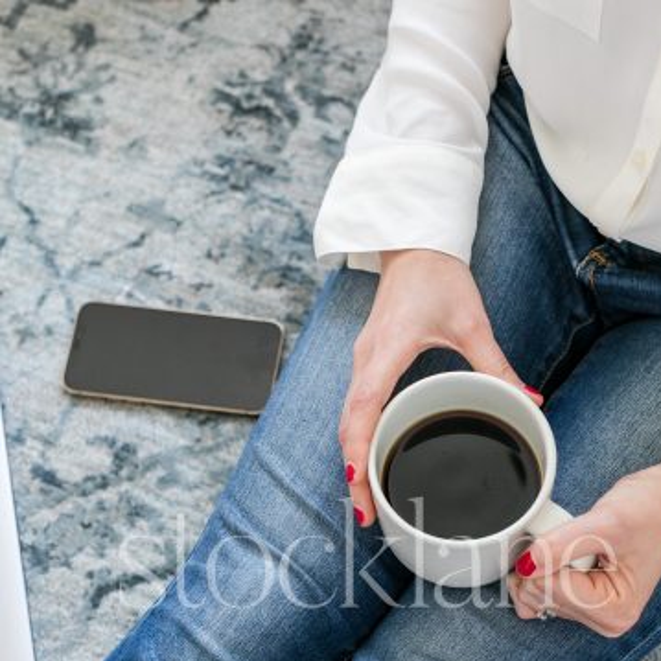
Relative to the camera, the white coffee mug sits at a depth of 90.7 centimeters.
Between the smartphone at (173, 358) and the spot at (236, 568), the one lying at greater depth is the smartphone at (173, 358).
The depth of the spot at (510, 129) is 107.6 centimeters.
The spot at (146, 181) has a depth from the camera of 133.4 centimeters.
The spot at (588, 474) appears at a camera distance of 101.3 centimeters.
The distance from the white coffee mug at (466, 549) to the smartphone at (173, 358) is 42.1 centimeters.
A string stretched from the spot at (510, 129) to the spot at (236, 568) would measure 30.0 centimeters.
